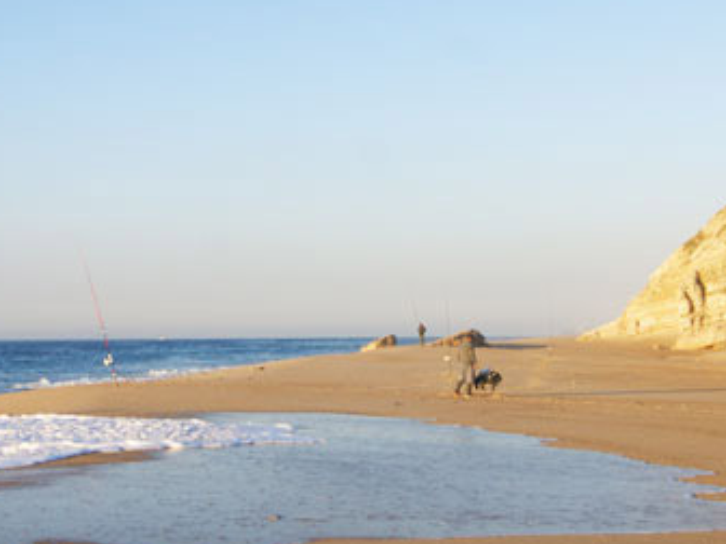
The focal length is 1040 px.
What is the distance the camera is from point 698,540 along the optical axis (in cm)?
726

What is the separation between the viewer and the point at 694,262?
58.5 metres

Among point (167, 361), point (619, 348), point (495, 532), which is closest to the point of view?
point (495, 532)

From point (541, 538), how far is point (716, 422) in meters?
9.11

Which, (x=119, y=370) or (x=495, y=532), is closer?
(x=495, y=532)

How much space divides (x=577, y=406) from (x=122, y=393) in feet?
34.7

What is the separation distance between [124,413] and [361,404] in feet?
15.2

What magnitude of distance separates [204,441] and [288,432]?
62.7 inches

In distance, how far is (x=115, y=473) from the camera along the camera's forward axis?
11.3 metres

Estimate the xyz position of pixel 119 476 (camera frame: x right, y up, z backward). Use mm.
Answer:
(-2590, -2188, -11160)

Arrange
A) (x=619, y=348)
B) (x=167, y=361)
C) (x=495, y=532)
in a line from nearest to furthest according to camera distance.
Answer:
(x=495, y=532), (x=619, y=348), (x=167, y=361)

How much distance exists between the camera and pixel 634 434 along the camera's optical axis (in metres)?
14.5

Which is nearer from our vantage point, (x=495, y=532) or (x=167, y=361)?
(x=495, y=532)

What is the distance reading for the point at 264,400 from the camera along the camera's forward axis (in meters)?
22.0

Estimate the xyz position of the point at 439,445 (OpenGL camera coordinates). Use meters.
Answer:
(1.03, -2.33, -13.78)

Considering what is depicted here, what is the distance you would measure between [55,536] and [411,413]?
1150cm

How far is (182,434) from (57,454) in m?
2.56

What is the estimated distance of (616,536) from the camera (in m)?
7.53

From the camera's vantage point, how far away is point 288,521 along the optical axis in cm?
839

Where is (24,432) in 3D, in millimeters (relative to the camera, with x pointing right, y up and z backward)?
(-4977, -2383, -15486)

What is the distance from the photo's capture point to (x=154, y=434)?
1516 centimetres

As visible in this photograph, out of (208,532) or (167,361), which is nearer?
(208,532)

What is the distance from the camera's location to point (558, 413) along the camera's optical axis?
18088mm
